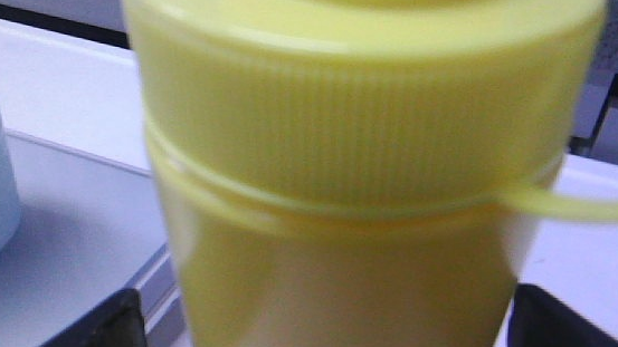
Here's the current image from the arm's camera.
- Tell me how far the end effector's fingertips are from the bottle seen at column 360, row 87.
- 6.5cm
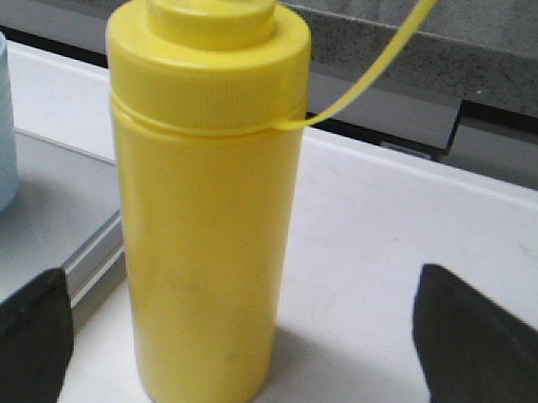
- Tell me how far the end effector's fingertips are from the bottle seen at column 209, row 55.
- 6.4cm
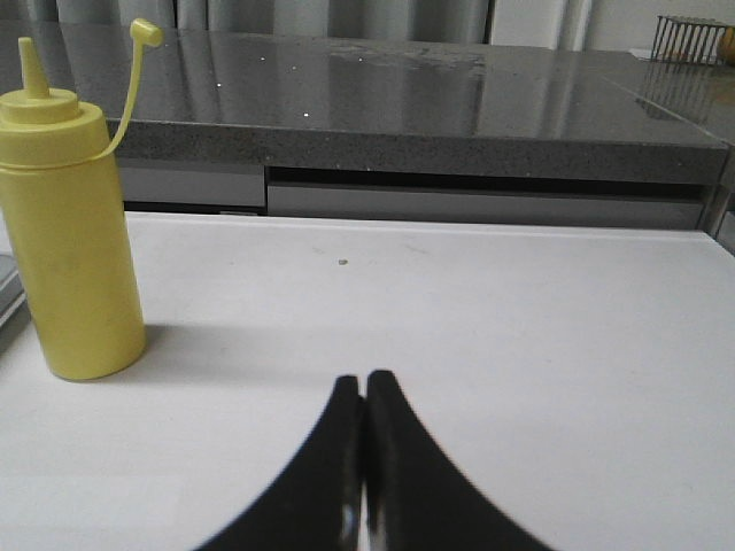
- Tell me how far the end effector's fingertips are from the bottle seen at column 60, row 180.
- 25.0cm
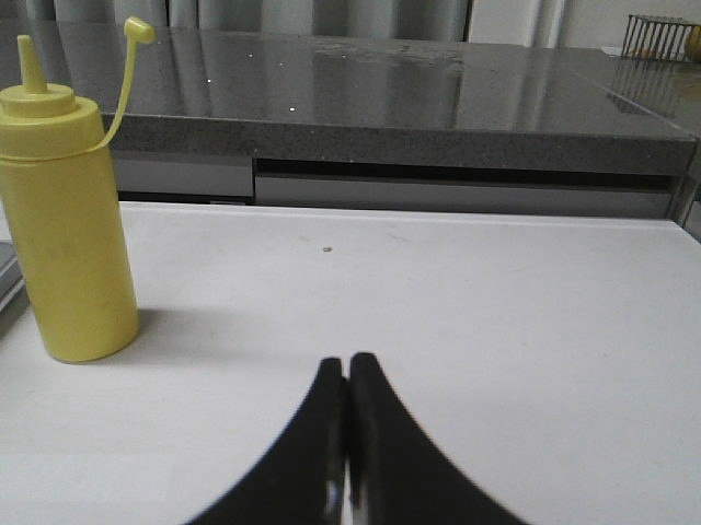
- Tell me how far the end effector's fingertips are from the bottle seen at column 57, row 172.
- 24.9cm
